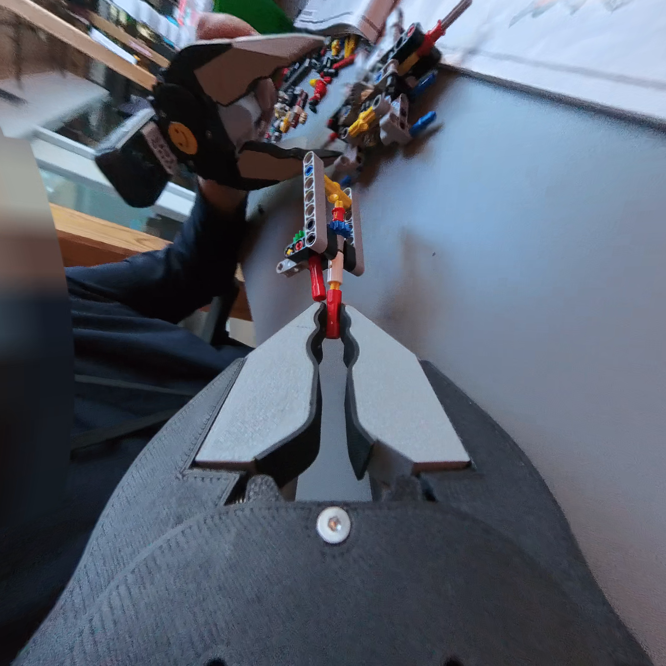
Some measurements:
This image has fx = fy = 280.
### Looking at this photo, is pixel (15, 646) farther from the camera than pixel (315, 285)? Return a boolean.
True

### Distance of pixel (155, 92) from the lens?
9.0in

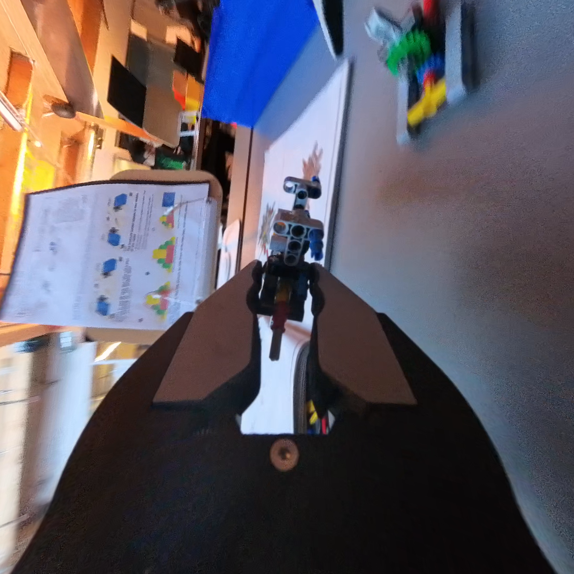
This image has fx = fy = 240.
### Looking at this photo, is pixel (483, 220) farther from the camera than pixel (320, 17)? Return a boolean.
False

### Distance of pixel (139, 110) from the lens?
61.5in

